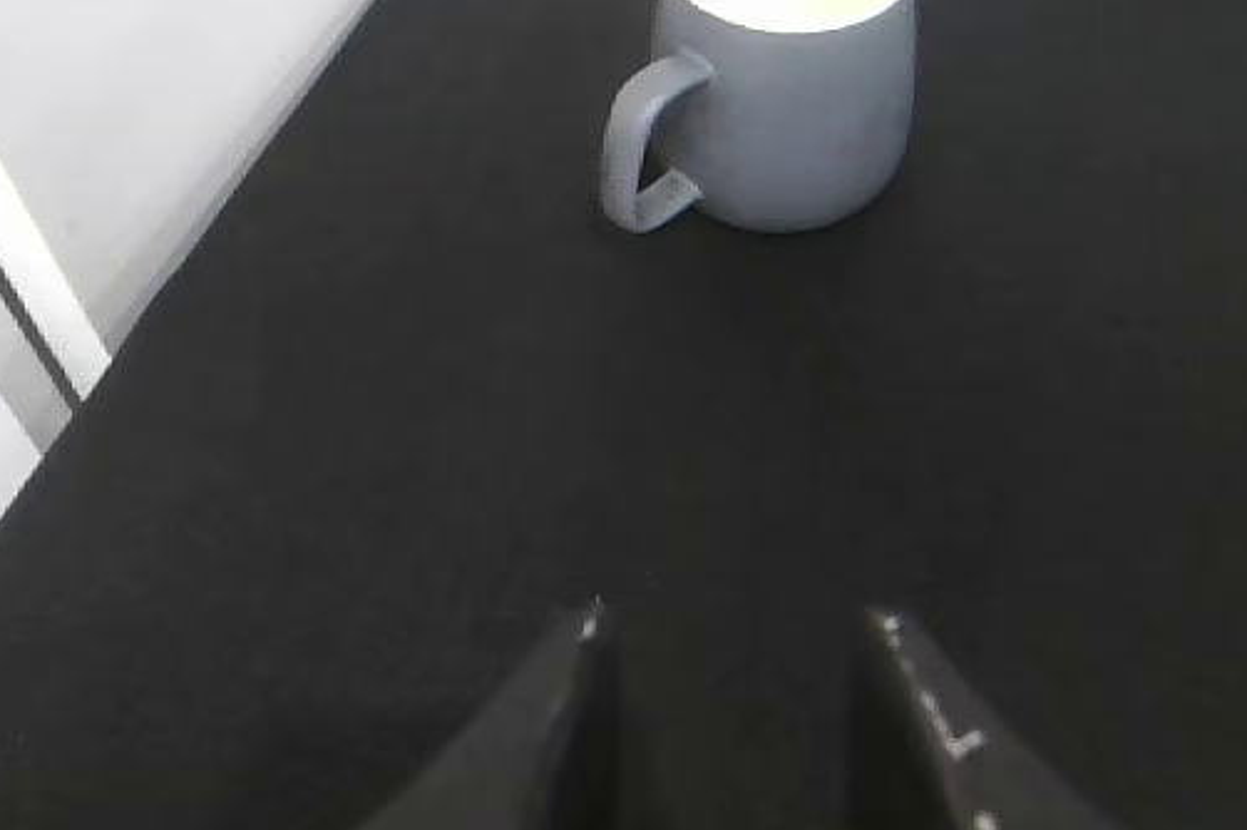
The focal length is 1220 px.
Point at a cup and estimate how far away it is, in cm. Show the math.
Pixel: (773, 95)
Edges: (654, 60), (912, 60)
Size in the image = 912 - 654 = 258 px
Actual size ≈ 8.1 cm
Depth = focal length × actual size / size in the image = 1220 × 8.1 / 258 = 38.3 cm
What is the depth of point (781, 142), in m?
0.374
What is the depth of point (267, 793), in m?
0.274
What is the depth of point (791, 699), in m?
0.291
